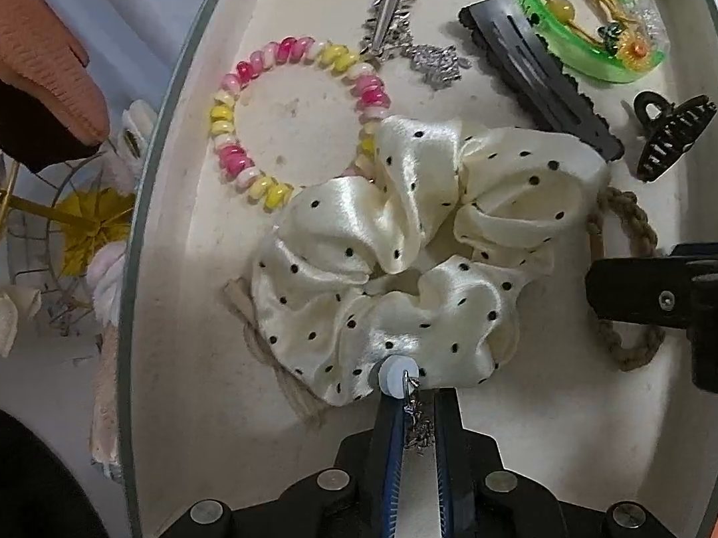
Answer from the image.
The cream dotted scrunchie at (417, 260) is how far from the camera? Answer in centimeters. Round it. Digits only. 12
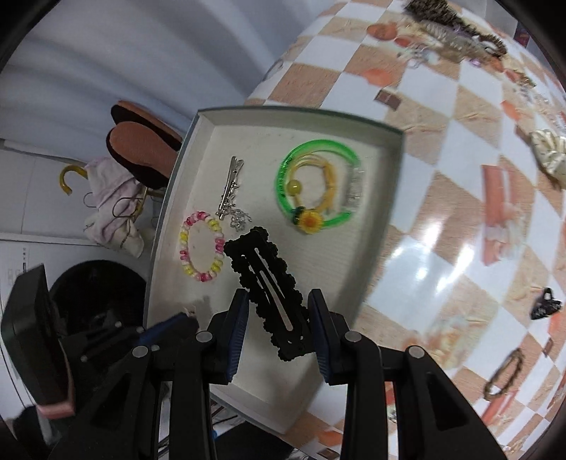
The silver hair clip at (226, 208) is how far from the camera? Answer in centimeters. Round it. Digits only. 21
